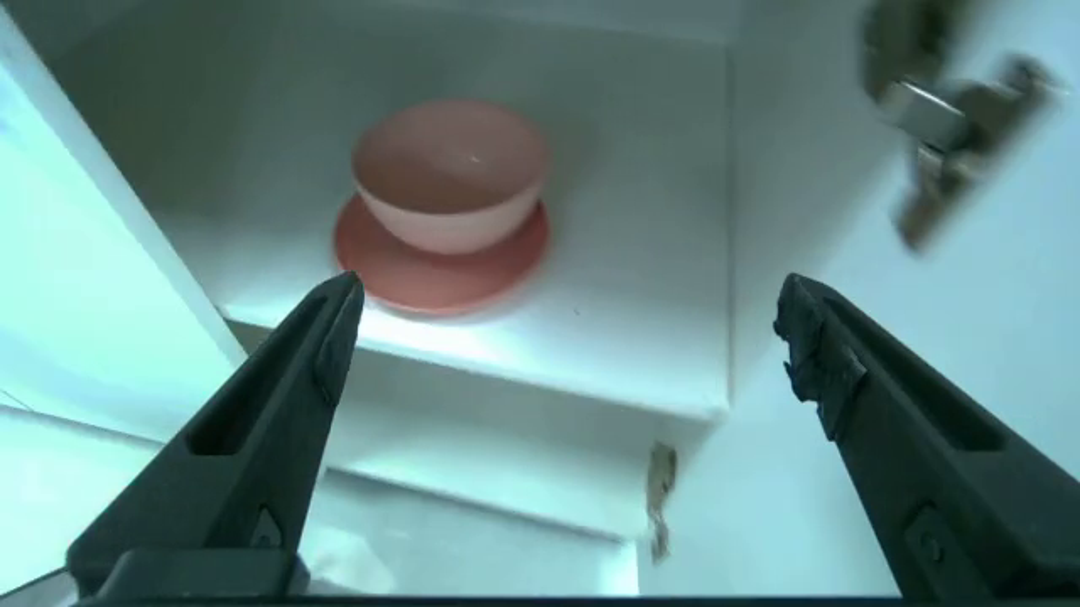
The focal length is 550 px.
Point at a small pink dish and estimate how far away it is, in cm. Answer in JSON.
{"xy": [426, 284], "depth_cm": 39.7}
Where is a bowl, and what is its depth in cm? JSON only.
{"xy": [451, 159], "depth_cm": 43.7}
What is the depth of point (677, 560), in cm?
42.8
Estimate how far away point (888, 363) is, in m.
0.093
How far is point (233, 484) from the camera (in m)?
0.067
